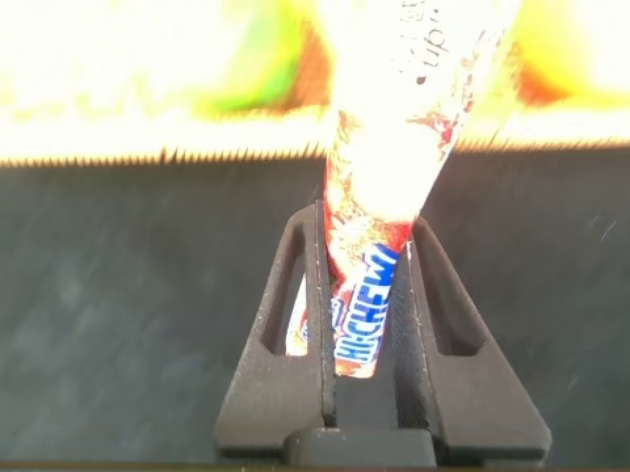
Relative to the camera, point x=622, y=310 sits at a depth of 28 centimetres.
Relative to the camera, point x=118, y=348 sits at a depth of 26 centimetres.
By my estimate, point x=567, y=116 is 17 centimetres from the camera.
Point x=571, y=66 and point x=280, y=227 differ in depth, and the closer of them is point x=571, y=66.
The image puts point x=112, y=21 at a depth of 19 centimetres.
